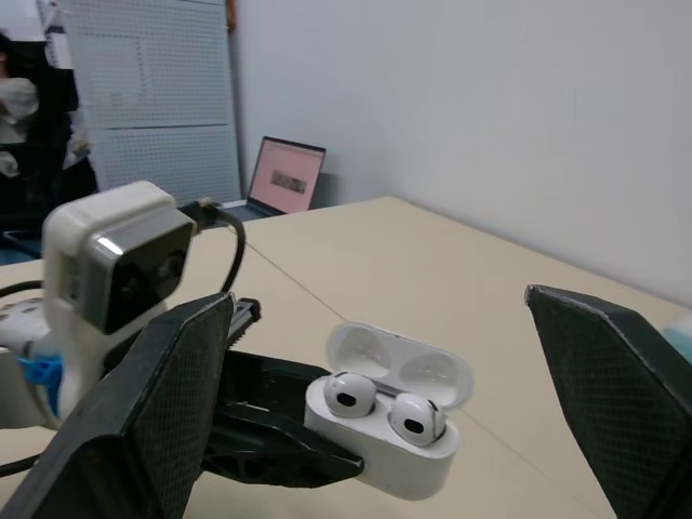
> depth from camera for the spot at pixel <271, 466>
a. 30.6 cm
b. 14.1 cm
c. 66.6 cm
b
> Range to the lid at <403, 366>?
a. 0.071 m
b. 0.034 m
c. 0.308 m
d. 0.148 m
d
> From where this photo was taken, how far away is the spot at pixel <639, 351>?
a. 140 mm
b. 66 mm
b
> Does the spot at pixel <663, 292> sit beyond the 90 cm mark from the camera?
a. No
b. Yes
a
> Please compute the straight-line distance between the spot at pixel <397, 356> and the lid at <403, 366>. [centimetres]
0.4 cm
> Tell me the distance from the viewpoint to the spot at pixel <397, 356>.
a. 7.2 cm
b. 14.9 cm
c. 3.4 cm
b
